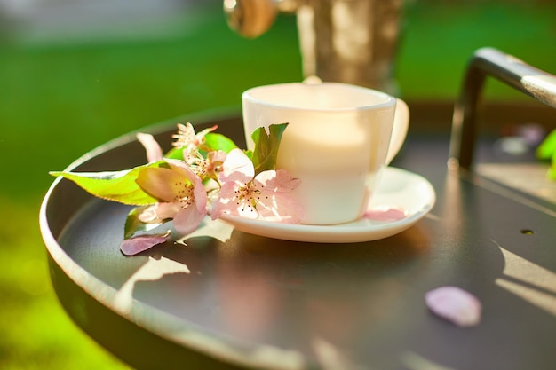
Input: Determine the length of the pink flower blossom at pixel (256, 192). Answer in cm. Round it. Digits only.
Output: 4
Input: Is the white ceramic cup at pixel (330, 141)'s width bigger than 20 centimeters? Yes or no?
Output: No.
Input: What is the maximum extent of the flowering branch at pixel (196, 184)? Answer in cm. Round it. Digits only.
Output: 11
